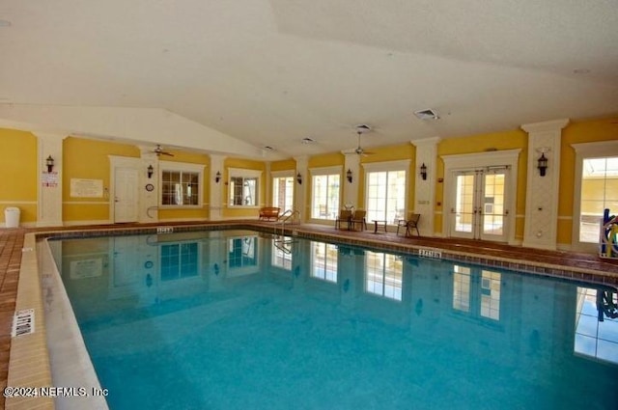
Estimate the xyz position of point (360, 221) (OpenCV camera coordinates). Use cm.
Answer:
(166, 53, 1014)

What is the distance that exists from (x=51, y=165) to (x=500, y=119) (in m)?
11.5

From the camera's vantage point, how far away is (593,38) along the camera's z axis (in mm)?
3850

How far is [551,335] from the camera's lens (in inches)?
123

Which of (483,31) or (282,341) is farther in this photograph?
(483,31)

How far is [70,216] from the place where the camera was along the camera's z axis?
927 cm

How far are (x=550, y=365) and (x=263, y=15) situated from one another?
517 centimetres

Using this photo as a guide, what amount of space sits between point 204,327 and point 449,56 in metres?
5.06

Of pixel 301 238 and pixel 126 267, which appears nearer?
pixel 126 267

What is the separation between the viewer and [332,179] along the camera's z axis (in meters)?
11.4

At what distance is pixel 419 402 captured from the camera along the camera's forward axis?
2.09m

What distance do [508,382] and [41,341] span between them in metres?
3.31

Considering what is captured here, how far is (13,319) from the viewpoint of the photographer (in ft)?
8.09

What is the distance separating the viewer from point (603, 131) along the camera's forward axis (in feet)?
20.8

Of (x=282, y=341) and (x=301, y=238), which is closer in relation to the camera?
(x=282, y=341)

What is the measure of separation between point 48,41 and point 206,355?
487 cm

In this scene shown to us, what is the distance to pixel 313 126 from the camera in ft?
29.2

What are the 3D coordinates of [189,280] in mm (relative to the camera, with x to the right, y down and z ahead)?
(-1816, 1147, 4797)

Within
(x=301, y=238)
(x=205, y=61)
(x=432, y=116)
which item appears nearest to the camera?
(x=205, y=61)

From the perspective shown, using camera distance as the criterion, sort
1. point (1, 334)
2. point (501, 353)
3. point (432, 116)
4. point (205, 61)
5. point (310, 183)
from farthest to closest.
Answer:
point (310, 183) > point (432, 116) > point (205, 61) > point (501, 353) > point (1, 334)

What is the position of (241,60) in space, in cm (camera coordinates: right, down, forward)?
(-126, -272, 592)

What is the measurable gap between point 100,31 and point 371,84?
446cm

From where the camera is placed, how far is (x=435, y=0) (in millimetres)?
3561
